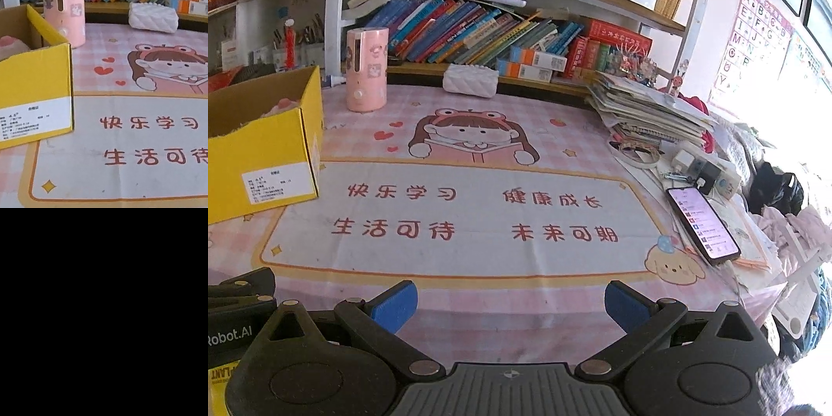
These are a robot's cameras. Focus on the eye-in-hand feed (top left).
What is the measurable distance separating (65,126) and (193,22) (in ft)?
1.92

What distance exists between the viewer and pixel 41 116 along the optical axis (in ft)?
0.98

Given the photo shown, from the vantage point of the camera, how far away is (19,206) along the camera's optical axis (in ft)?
0.78

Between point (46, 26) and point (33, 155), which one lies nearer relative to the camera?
point (33, 155)

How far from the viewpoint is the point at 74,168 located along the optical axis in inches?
11.17

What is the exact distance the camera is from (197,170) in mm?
291

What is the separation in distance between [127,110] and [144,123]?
0.107ft

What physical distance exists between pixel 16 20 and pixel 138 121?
0.26 meters

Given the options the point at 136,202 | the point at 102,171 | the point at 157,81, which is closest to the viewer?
the point at 136,202

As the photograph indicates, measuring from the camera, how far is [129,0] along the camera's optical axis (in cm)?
77.2

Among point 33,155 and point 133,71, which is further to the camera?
point 133,71

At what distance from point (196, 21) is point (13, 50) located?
1.855ft

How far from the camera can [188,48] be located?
60.2 centimetres

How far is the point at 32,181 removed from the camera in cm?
26.4

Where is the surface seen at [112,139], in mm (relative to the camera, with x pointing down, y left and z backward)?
(42, -11, -326)

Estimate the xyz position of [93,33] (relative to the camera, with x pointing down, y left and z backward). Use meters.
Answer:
(-0.168, 0.021, -0.636)

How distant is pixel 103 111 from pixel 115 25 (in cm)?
39.3

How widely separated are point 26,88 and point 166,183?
0.18 m

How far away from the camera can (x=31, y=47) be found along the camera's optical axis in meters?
0.45

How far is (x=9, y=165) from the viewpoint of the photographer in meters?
0.28

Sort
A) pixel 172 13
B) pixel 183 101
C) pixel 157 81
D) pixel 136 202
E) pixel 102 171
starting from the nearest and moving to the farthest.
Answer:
1. pixel 136 202
2. pixel 102 171
3. pixel 183 101
4. pixel 157 81
5. pixel 172 13

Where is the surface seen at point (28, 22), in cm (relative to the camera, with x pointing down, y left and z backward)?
(-14.1, 12.2, -43.4)
